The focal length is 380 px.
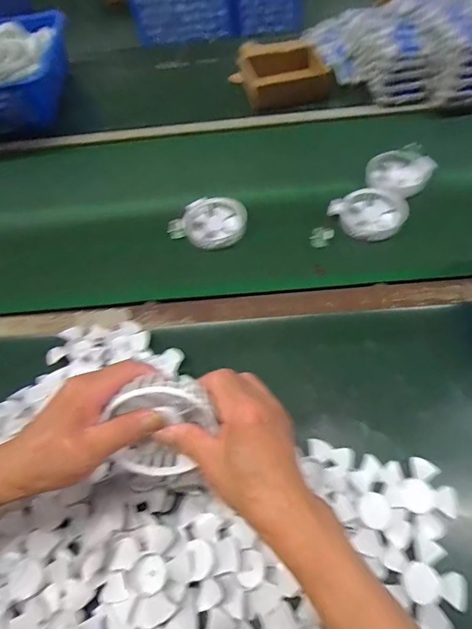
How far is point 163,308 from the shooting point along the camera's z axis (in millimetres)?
544

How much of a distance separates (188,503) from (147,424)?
148 mm

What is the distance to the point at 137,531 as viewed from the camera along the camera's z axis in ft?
1.296

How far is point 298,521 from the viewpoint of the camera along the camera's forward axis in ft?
0.857

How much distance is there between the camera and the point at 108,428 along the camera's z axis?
298 millimetres

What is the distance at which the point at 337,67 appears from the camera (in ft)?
2.663

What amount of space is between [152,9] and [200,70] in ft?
6.162

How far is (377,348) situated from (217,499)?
0.824 ft

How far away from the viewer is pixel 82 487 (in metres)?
0.405

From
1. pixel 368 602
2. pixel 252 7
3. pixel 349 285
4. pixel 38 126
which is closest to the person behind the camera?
pixel 368 602

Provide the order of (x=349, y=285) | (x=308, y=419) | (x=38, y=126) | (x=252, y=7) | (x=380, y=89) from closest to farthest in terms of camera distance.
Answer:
(x=308, y=419) < (x=349, y=285) < (x=380, y=89) < (x=38, y=126) < (x=252, y=7)

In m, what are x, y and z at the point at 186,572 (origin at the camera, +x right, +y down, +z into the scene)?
(-0.043, 0.232, 0.363)

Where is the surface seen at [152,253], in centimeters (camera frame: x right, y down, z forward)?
(-13.1, -9.7, 61.5)

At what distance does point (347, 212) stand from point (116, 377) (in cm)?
43.2

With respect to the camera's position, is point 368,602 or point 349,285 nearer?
point 368,602

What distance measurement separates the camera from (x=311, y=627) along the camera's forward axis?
34.0cm

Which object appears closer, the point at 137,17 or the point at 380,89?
the point at 380,89

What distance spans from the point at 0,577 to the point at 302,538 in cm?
30.3

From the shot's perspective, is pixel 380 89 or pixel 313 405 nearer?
pixel 313 405

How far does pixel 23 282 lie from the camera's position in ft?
1.907

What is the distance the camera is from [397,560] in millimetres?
365

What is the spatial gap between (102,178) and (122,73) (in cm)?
28.3

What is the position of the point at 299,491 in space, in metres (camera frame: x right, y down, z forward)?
(0.044, 0.120, 0.264)
